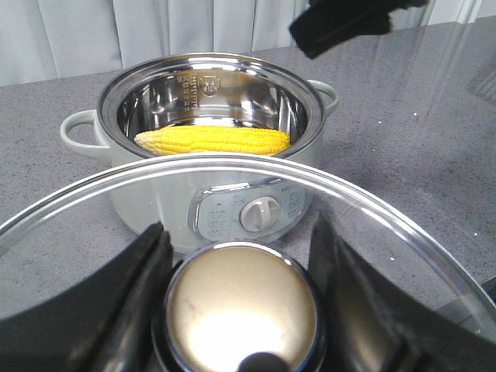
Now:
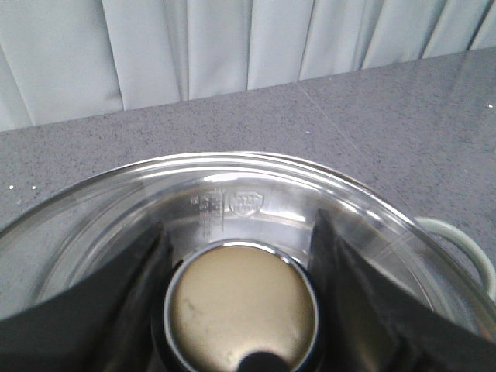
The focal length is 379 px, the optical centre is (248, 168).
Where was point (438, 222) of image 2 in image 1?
[316, 84]
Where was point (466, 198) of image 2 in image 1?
[362, 111]
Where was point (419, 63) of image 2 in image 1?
hidden
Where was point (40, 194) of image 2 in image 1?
[72, 113]
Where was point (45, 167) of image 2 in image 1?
[72, 99]
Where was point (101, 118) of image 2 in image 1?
[107, 73]
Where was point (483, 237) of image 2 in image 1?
[369, 129]
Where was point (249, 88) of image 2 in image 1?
hidden
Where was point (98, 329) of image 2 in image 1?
on the gripper
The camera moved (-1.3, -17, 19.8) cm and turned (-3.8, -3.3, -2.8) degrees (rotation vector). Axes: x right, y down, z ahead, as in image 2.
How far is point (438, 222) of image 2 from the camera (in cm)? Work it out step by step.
In image 1: (316, 84)
Lens distortion: small
With the camera's turn undone = (316, 84) rotated by (3.8, 3.3, 2.8) degrees = (345, 60)
Shift in y = 60 − 222 = -162 px
Pixels from centre = 60 − 168 = -108 px
Depth = (focal length × move down − pixels from centre × move ahead) / shift = (379 × (-17) − (-108) × 19.8) / (-162) = (-6443 − (-2138.4)) / (-162) = -4304.6 / (-162) = 26.6 cm
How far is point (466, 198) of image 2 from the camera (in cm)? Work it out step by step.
In image 1: (362, 111)
Lens distortion: small
With the camera's turn undone = (362, 111) rotated by (3.8, 3.3, 2.8) degrees = (391, 90)
Shift in y = 90 − 198 = -108 px
Pixels from centre = 90 − 168 = -78 px
Depth = (focal length × move down − pixels from centre × move ahead) / shift = (379 × (-17) − (-78) × 19.8) / (-108) = (-6443 − (-1544.4)) / (-108) = -4898.6 / (-108) = 45.4 cm
